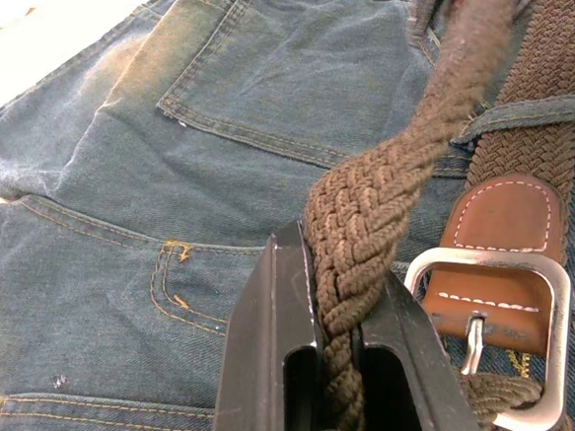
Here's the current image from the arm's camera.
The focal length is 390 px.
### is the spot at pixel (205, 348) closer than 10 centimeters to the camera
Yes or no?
No

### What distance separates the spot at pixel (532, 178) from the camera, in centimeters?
Close to 13 centimeters.

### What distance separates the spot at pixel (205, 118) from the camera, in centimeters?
The depth is 27 centimeters.

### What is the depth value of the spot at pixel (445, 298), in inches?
Roughly 5 inches.

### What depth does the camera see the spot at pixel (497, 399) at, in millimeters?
It's 88 millimeters away.

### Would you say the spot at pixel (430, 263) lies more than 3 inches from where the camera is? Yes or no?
Yes

